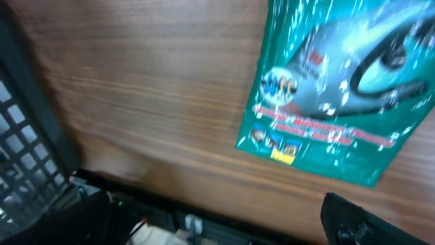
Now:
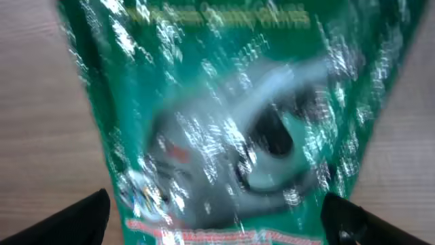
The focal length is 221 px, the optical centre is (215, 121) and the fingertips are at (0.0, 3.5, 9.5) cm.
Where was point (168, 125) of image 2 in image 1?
[318, 37]
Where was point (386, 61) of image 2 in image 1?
out of view
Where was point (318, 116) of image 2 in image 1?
[429, 43]
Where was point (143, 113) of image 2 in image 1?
[304, 27]
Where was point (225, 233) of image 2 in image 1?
[325, 123]
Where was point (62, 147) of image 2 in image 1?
[225, 48]
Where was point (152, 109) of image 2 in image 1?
[312, 25]
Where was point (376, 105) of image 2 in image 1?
out of view
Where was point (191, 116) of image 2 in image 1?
[335, 33]
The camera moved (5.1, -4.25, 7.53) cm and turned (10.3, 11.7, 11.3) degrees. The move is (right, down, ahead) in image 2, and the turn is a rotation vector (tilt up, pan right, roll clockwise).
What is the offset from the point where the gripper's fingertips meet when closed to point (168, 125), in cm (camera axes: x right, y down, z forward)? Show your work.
Match in image 1: (318, 37)
Lens distortion: small
Corrected for the turn = (318, 37) rotated by (-10.3, -11.7, -11.3) degrees = (251, 71)
Disparity in x = 251 - 168 = 83 px
Pixels from centre = 251 - 215 = 36 px
Depth = (focal length * move right - pixels from centre * move ahead) / disparity = (221 * 5.1 - 36 * 7.53) / 83 = (1127.1 - 271.08) / 83 = 856.02 / 83 = 10.3 cm
Right of the camera = (x - centre x) * depth / focal length = (168 - 215) * 10.3 / 221 = -2.2 cm
Down from the camera = (y - centre y) * depth / focal length = (125 - 121) * 10.3 / 221 = 0.2 cm
Offset = (right, down, depth) - fingertips = (-2.2, 0.2, 10.3) - (0.0, 3.5, 9.5) = (-2.2, -3.3, 0.8) cm
Between the fingers? no
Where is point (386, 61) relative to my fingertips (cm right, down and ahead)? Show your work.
Match in image 1: out of view, so can't triangulate
Depth by eye ≈ 8.8 cm
Right of the camera = (x - centre x) * depth / focal length = (386 - 215) * 8.8 / 221 = 6.8 cm
Down from the camera = (y - centre y) * depth / focal length = (61 - 121) * 8.8 / 221 = -2.4 cm
Offset = (right, down, depth) - fingertips = (6.8, -2.4, 8.8) - (0.0, 3.5, 9.5) = (6.8, -5.9, -0.7) cm
Between the fingers? no
